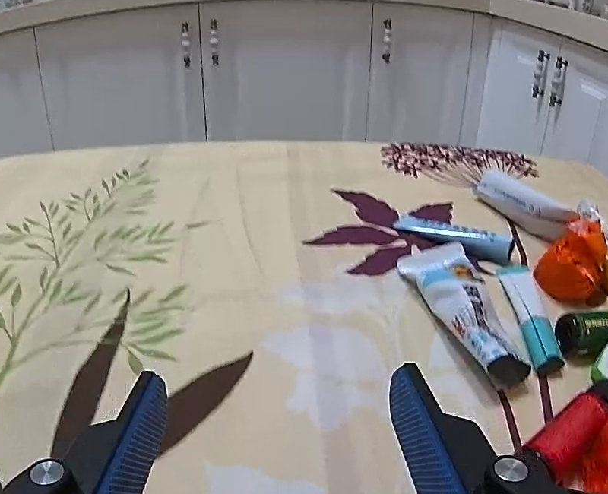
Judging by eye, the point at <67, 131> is 112.4cm from the camera.
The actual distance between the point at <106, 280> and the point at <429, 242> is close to 21.7cm.
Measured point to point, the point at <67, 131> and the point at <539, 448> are 127.7cm apart.
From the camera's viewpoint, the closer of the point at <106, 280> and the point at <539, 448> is the point at <539, 448>.
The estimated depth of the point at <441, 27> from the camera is 112.9cm.
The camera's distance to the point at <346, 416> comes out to 19.7cm.
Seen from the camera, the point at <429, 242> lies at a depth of 31.8cm.
